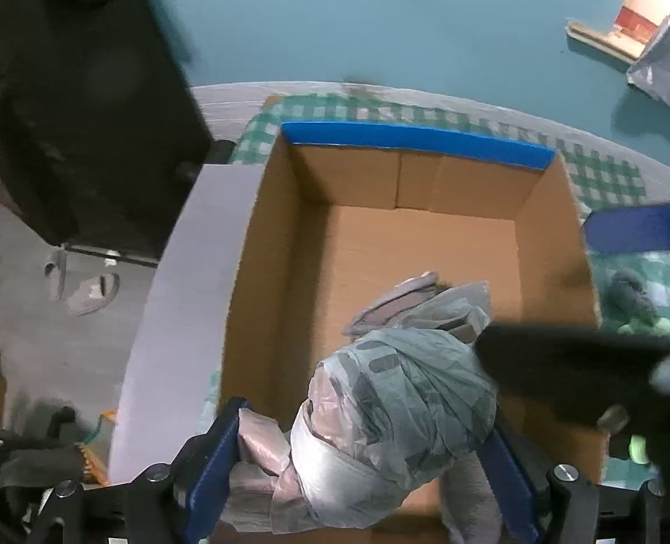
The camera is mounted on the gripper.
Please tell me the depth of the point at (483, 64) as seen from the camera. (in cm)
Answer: Approx. 70.7cm.
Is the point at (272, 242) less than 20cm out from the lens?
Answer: No.
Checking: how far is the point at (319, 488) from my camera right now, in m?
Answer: Approx. 0.081m.
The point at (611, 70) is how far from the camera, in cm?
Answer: Approx. 54.6cm.
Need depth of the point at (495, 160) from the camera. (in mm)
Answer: Approx. 256mm.
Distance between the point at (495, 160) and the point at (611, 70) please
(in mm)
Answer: Approx. 737mm.
